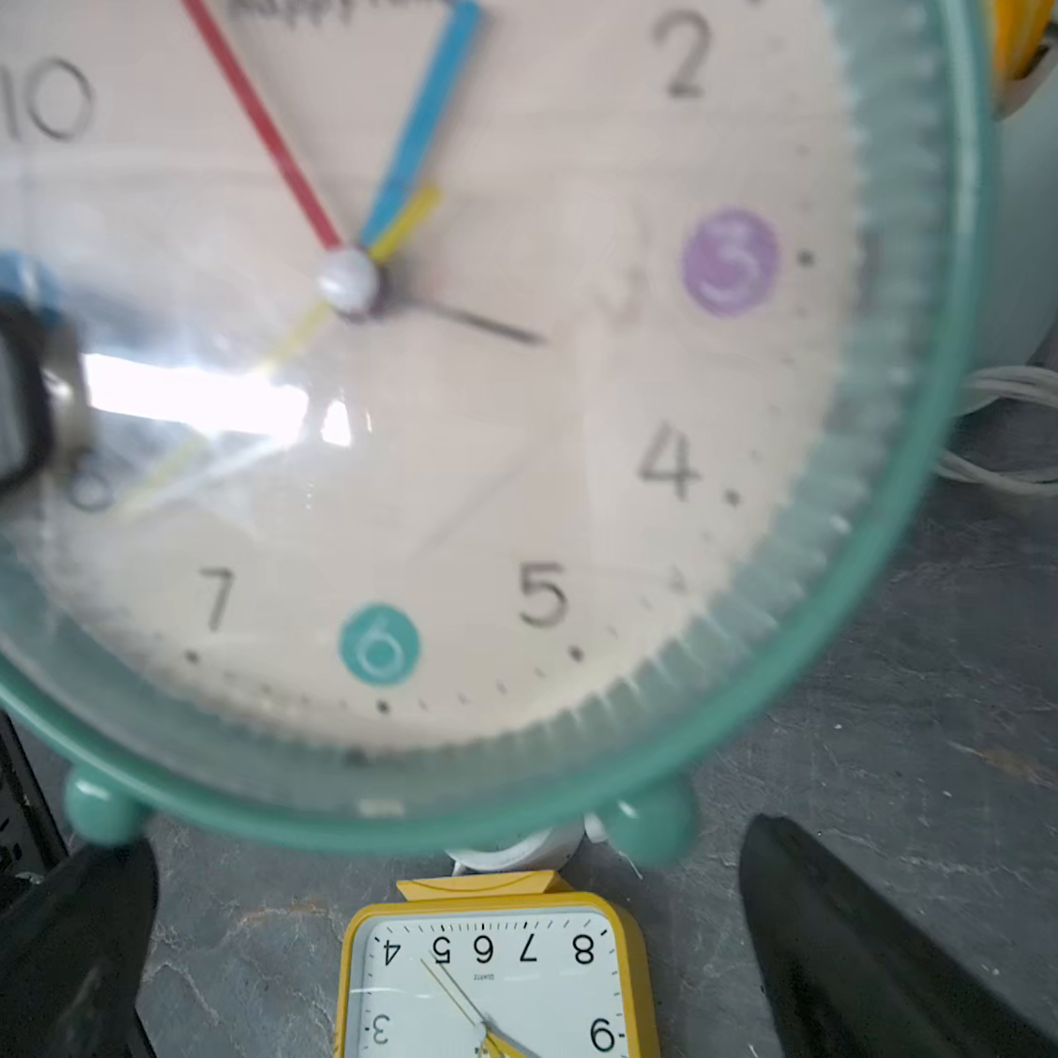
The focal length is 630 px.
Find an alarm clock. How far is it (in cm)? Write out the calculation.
Location: (499, 966)
Edges: (341, 964), (646, 964)
Apparent size = 646 - 341 = 305 px
Physical size: about 15.2 cm
Distance from the camera = focal length * physical size / apparent size = 630 * 15.2 / 305 = 31.4 cm
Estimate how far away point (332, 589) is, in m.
0.083
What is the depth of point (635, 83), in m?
0.070
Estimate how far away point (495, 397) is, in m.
0.078
